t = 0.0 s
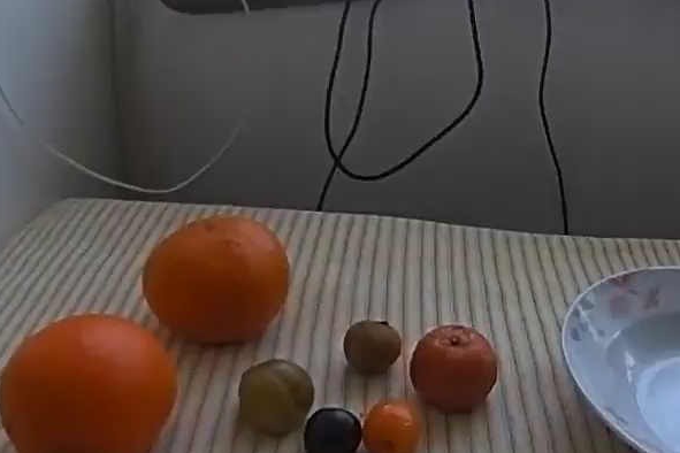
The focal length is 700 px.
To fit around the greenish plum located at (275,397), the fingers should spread 3.3 centimeters.
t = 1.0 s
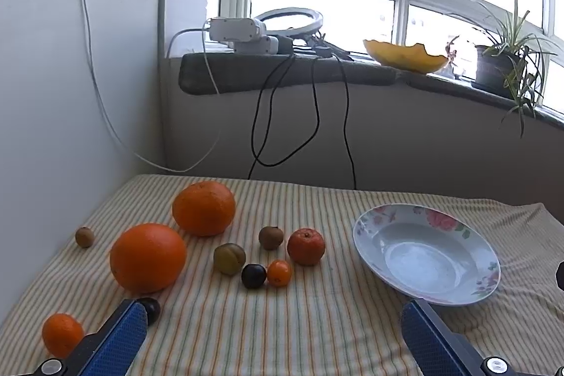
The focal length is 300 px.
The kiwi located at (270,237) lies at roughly 33.2 centimeters from the camera.
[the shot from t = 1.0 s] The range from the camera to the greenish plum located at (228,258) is 29.3 centimeters.
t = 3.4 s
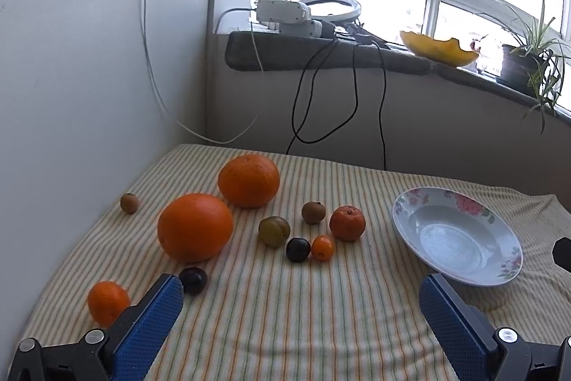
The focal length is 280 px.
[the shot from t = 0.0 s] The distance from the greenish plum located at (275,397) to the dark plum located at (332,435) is 3.0 centimeters.
